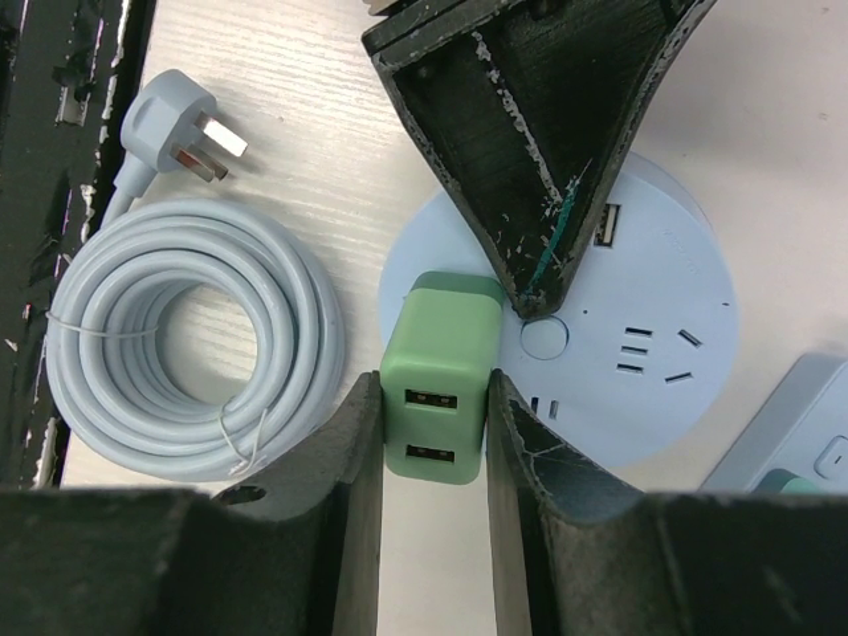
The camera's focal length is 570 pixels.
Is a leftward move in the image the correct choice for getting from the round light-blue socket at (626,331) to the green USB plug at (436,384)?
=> yes
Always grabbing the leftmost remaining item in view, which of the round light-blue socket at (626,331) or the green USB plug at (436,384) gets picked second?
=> the round light-blue socket
